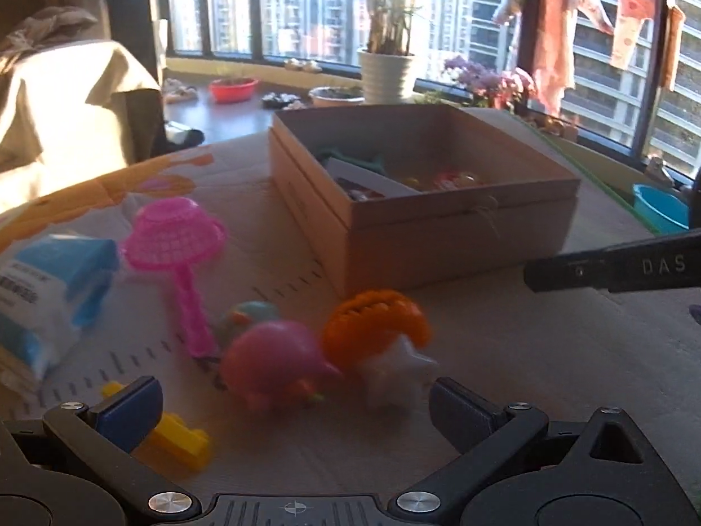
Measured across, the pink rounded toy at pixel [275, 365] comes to 4.4 cm.
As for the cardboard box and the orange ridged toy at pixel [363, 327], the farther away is the cardboard box.
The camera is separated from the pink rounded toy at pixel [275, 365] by 18.2 cm.
